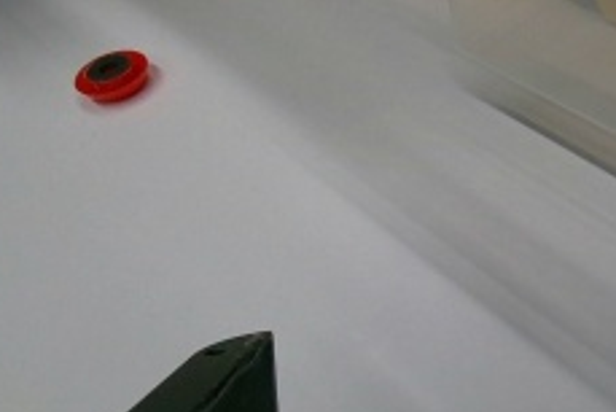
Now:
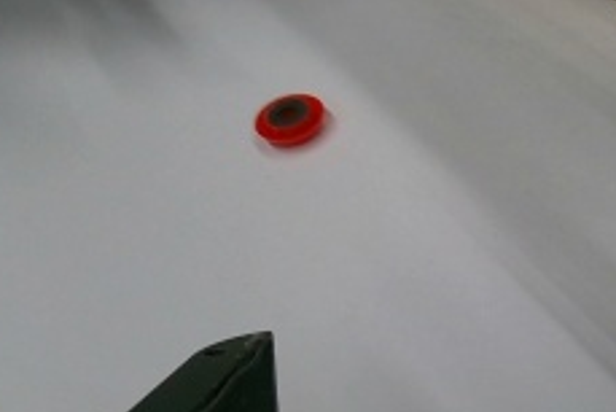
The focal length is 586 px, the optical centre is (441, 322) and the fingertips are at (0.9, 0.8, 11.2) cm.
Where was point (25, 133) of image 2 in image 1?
out of view
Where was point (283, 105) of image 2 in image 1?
[105, 62]
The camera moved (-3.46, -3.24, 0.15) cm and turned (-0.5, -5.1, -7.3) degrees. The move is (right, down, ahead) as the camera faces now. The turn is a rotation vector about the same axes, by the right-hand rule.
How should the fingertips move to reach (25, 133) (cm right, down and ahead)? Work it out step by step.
Same point in image 1: out of view, so can't triangulate
Estimated depth ~ 26.2 cm
Right of the camera ~ -18.8 cm
Down from the camera ~ -8.5 cm
From the fingertips = (right, down, depth) - fingertips = (-18.8, -8.5, 26.2) - (0.9, 0.8, 11.2) = (-19.7, -9.3, 15.0) cm
If I closed now, would that point be between the fingertips? no
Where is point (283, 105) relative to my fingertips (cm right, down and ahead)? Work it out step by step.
Same point in image 1: (105, 62)
Lens distortion: small
Corrected for the turn = (105, 62) rotated by (0.5, 5.1, 7.3) degrees = (204, 31)
Disparity in x = 204 - 283 = -79 px
Pixels from centre = 204 - 441 = -237 px
Depth = (focal length * move right - pixels from centre * move ahead) / disparity = (586 * (-3.46) - (-237) * 0.15) / (-79) = (-2027.56 - (-35.55)) / (-79) = -1992.01 / (-79) = 25.2 cm
Right of the camera = (x - centre x) * depth / focal length = (283 - 441) * 25.2 / 586 = -6.8 cm
Down from the camera = (y - centre y) * depth / focal length = (105 - 322) * 25.2 / 586 = -9.3 cm
From the fingertips = (right, down, depth) - fingertips = (-6.8, -9.3, 25.2) - (0.9, 0.8, 11.2) = (-7.7, -10.1, 14.0) cm
If I closed now, would that point be between the fingertips? no
